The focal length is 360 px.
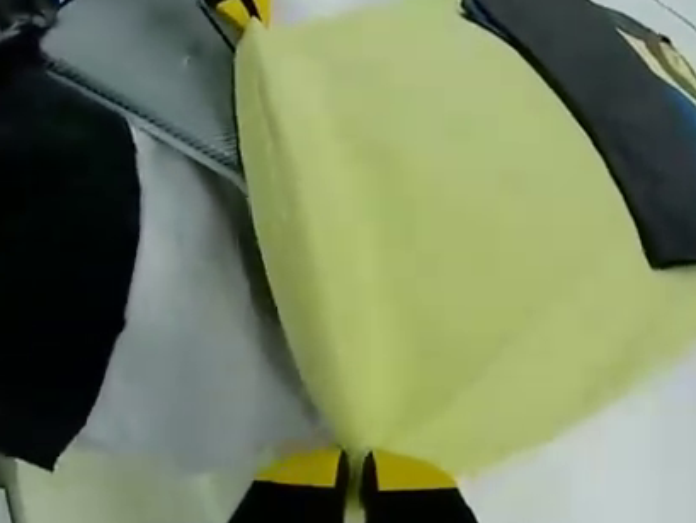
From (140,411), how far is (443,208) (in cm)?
18.1

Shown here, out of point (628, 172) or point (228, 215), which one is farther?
point (228, 215)

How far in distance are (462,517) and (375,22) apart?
32.1cm

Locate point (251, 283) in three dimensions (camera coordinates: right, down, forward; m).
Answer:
(-0.065, 0.014, 0.233)

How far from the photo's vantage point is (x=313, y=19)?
28.3 cm

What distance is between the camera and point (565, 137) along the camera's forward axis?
0.166 m

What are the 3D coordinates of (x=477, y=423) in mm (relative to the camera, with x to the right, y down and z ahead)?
(47, 58, 114)

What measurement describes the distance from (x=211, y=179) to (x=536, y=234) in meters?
0.198

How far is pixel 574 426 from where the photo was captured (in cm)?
10.8

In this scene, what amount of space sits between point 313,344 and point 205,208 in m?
0.126

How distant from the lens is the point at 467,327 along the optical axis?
0.131 meters

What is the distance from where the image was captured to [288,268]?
0.491 feet

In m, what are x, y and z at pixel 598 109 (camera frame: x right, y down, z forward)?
(0.159, -0.100, 0.175)

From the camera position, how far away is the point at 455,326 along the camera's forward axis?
0.435 ft

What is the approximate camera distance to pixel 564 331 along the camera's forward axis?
4.84 inches

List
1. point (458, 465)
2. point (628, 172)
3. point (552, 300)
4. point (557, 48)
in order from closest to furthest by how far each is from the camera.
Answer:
point (458, 465)
point (552, 300)
point (628, 172)
point (557, 48)

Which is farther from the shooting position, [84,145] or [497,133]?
[497,133]

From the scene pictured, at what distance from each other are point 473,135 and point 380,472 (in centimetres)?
16.5

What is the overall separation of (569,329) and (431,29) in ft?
0.783

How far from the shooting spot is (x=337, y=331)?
133 mm

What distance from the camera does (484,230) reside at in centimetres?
15.0

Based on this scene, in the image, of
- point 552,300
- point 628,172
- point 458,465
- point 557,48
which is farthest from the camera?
point 557,48

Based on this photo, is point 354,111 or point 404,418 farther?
point 354,111
